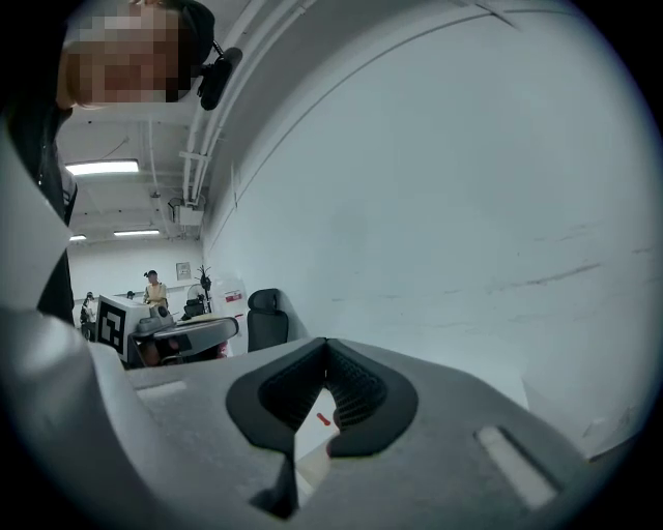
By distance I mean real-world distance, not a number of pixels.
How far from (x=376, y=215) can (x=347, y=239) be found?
0.513 feet

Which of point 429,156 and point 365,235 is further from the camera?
point 365,235

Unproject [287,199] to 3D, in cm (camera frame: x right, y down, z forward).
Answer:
(-25.8, -38.4, 89.9)

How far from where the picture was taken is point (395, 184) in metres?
0.491

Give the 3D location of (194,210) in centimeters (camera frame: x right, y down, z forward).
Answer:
(-262.6, -100.3, 239.9)

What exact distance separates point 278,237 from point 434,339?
3.236 feet

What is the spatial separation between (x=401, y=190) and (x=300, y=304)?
0.768m

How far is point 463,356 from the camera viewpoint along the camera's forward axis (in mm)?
370

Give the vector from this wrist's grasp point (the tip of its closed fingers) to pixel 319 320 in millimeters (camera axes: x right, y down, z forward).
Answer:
(-48, 255, 696)

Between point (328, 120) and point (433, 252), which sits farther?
point (328, 120)

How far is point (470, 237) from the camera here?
359 mm

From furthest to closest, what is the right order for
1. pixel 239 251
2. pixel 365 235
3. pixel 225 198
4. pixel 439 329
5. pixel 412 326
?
pixel 225 198
pixel 239 251
pixel 365 235
pixel 412 326
pixel 439 329

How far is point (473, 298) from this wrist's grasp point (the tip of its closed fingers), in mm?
502

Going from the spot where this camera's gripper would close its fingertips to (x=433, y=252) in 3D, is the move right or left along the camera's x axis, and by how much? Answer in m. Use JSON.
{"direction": "right", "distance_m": 0.329}

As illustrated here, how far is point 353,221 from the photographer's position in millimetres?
619

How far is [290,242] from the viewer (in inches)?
35.92

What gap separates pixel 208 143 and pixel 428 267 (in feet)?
6.965

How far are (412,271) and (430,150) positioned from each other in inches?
16.04

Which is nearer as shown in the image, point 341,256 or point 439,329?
point 439,329

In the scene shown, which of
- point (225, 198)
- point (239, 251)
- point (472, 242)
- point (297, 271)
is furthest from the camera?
point (225, 198)

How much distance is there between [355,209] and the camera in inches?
23.85

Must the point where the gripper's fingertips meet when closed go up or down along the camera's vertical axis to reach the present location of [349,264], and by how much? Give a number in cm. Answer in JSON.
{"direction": "up", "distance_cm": 4.4}

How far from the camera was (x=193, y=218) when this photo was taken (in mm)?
2635

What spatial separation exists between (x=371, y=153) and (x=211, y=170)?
3.238 m

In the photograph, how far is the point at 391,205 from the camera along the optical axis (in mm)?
511

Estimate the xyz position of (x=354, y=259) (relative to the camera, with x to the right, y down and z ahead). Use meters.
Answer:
(0.101, -0.012, 0.633)

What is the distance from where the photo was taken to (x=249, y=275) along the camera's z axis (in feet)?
4.665
